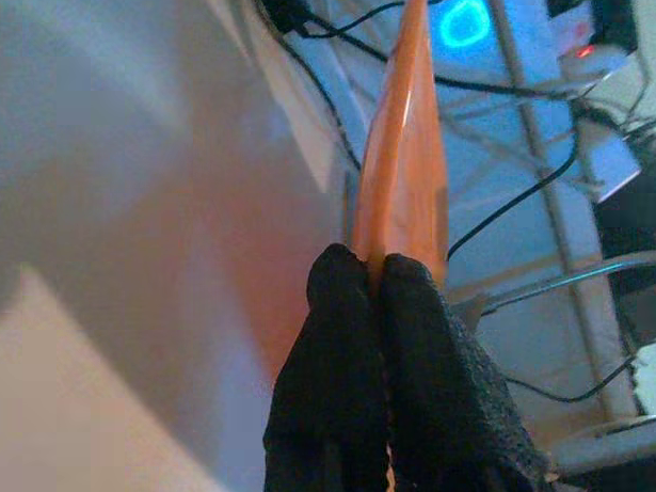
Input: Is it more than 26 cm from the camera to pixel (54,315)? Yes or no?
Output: No.
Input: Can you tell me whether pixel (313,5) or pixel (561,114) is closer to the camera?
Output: pixel (313,5)
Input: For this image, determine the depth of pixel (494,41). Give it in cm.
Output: 44.4
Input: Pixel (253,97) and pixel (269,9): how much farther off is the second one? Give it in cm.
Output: 10.3
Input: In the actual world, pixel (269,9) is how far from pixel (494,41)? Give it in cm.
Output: 23.5
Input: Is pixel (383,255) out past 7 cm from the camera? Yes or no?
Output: Yes.
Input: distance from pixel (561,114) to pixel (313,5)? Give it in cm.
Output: 28.6
